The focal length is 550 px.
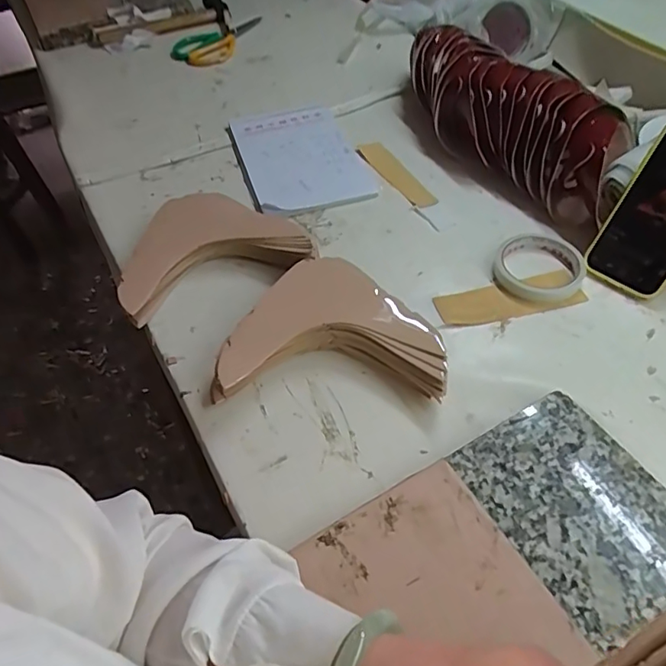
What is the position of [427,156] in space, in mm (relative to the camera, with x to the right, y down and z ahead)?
(125, -234, 725)

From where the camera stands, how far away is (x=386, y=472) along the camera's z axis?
0.452 m

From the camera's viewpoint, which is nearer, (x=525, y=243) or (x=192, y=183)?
(x=525, y=243)

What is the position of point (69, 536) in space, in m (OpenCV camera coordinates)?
(-0.136, 0.105, 0.283)

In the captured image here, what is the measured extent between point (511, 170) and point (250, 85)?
18.85 inches

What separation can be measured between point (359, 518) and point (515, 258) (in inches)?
13.32

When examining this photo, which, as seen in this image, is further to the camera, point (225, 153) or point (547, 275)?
point (225, 153)

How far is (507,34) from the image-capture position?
2.595ft

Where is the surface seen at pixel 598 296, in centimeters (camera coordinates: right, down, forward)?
(26.9, -3.7, 55.5)

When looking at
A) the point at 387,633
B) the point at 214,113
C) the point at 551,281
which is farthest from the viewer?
the point at 214,113

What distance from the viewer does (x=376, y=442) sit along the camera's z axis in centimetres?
47.0

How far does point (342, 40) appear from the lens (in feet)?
3.151

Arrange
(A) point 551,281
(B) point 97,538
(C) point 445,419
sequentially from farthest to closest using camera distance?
1. (A) point 551,281
2. (C) point 445,419
3. (B) point 97,538

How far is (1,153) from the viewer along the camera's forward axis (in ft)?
6.658

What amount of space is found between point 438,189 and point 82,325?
1.206m

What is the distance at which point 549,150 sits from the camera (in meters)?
0.609

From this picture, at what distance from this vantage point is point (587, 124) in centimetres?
59.4

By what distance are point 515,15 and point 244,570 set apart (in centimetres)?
81.2

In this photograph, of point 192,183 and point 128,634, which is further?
point 192,183

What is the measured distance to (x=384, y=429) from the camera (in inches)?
18.80

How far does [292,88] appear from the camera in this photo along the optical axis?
0.947 m

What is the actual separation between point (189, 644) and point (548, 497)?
0.882 ft

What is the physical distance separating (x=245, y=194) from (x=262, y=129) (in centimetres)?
10.9
